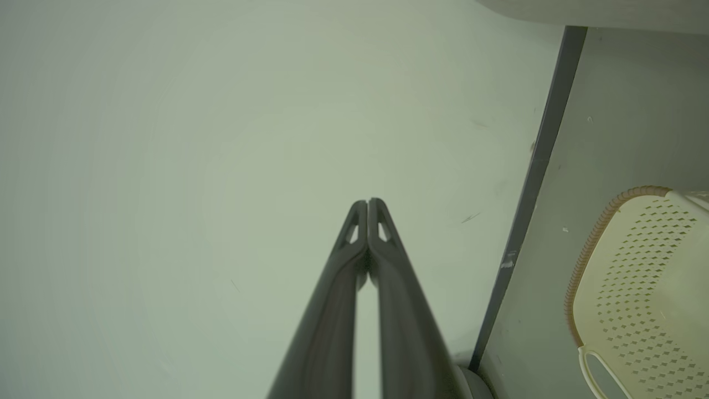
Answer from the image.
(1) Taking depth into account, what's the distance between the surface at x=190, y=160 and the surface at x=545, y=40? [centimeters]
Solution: 67.1 cm
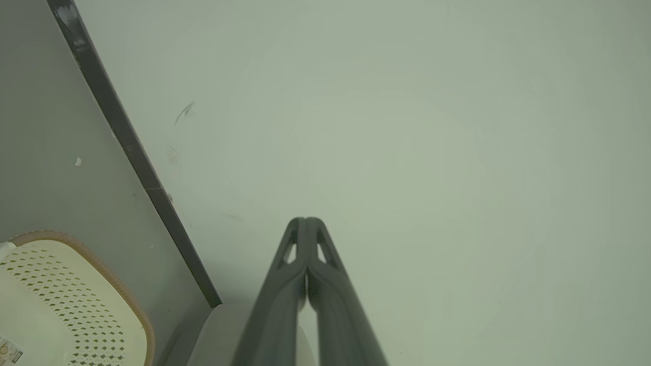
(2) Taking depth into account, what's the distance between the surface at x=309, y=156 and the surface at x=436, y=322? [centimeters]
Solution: 59.6 cm
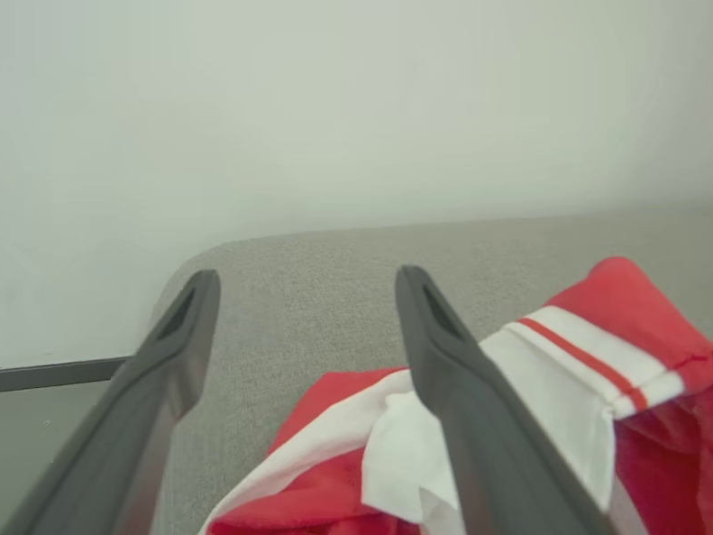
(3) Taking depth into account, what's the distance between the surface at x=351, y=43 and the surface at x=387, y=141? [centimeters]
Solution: 11.9 cm
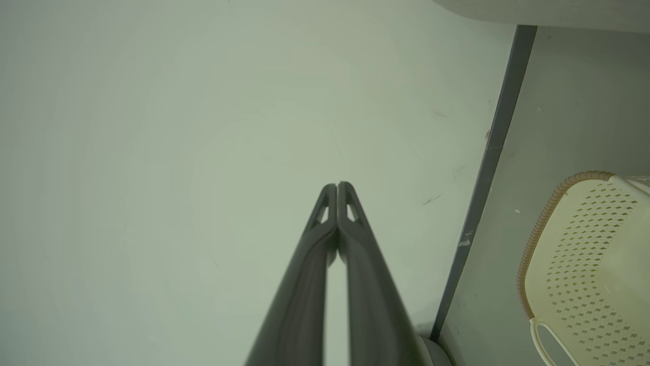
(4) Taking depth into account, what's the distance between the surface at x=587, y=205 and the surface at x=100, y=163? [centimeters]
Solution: 83.7 cm
